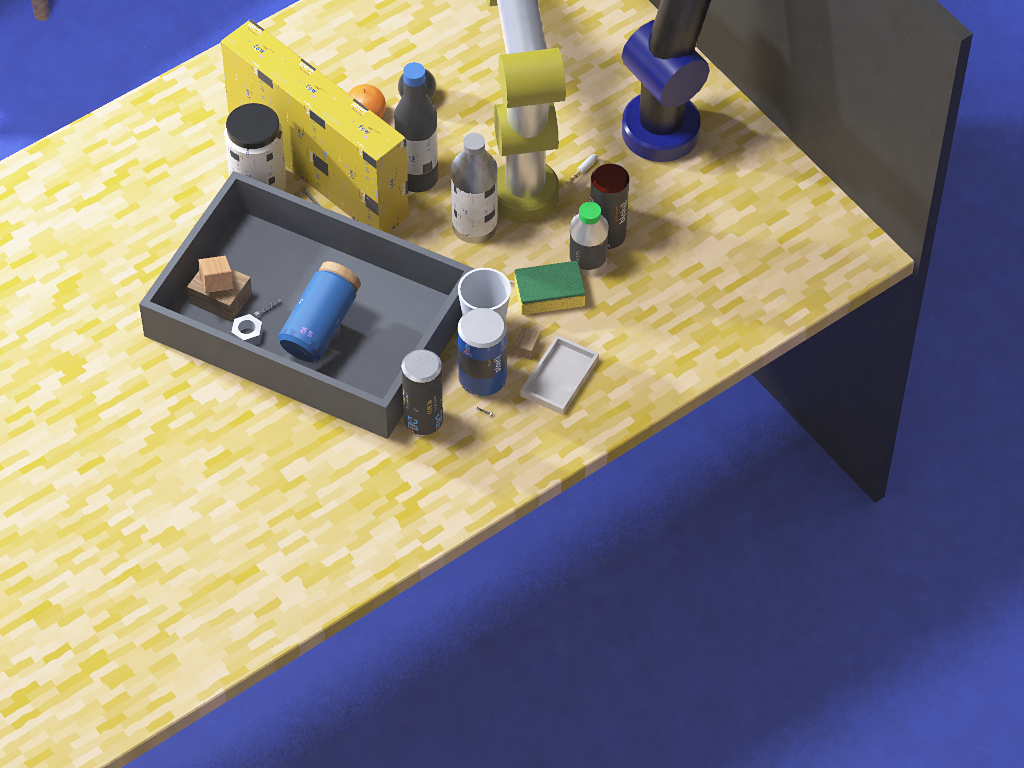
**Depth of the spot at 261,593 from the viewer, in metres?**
4.07 meters.

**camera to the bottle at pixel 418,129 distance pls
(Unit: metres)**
4.34 meters.

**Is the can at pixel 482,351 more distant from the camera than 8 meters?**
No.

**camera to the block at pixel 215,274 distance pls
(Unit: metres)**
4.26 meters.

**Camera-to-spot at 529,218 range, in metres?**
4.41 meters.

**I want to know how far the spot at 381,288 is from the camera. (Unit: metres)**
4.35 meters.

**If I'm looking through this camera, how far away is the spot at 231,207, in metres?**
4.40 meters.

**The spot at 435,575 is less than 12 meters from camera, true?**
Yes.

